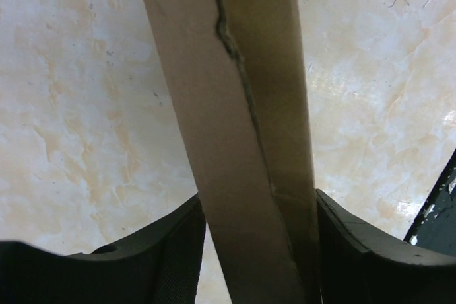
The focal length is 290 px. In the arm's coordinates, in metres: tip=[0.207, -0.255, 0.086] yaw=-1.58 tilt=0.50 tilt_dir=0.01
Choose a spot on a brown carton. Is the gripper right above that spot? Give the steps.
Brown carton: at (229, 42)
Spot straight below the gripper: (260, 195)
Offset right in the picture ≈ -0.007 m
Offset up in the picture ≈ 0.073 m
Picture right, in the arm's axes = (cos(yaw), sin(yaw)) = (cos(-1.58), sin(-1.58)) = (-0.009, -1.000)
Picture up, in the arm's axes = (-sin(yaw), cos(yaw)) = (1.000, -0.009)
Move = offset right × picture right + offset up × picture up = -0.007 × (-0.009, -1.000) + 0.073 × (1.000, -0.009) = (0.073, 0.006) m
Goal = tip + move = (0.207, -0.255) + (0.073, 0.006) = (0.280, -0.249) m
Distance to move = √(0.073² + 0.006²) = 0.073 m
Lined up (within 0.02 m)? 0.073 ≥ 0.02, so no
